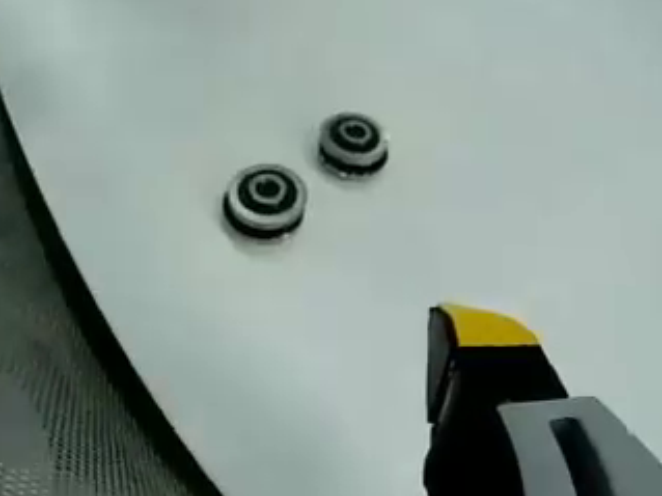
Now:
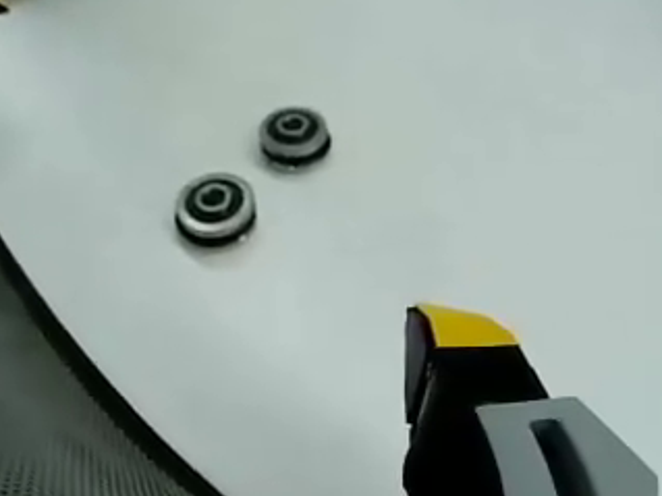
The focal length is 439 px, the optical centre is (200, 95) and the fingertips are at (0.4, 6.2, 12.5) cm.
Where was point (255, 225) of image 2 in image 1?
[302, 224]
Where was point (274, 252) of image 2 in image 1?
[318, 255]
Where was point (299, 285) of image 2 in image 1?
[336, 294]
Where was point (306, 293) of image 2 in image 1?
[341, 303]
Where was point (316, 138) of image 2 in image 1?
[375, 150]
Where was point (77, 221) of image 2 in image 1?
[120, 185]
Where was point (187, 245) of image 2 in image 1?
[232, 232]
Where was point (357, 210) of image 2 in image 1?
[403, 230]
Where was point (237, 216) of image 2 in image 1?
[288, 213]
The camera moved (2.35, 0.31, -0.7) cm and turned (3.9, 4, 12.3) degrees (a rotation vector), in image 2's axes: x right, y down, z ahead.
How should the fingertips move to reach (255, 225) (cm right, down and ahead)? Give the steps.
Same point in image 1: (302, 224)
Lens distortion: too large to triangulate
Depth by eye: about 22.6 cm
Right of the camera: about 2.9 cm
Down from the camera: about 6.9 cm
Offset = (right, down, depth) - fingertips = (2.9, 6.9, 22.6) - (0.4, 6.2, 12.5) = (2.5, 0.7, 10.1) cm
Between the fingers? no
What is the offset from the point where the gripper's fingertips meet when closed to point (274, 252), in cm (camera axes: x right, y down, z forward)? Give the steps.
Same point in image 1: (318, 255)
Lens distortion: too large to triangulate
Depth by eye: about 20.9 cm
Right of the camera: about 3.8 cm
Down from the camera: about 7.9 cm
Offset = (right, down, depth) - fingertips = (3.8, 7.9, 20.9) - (0.4, 6.2, 12.5) = (3.4, 1.7, 8.4) cm
Between the fingers? no
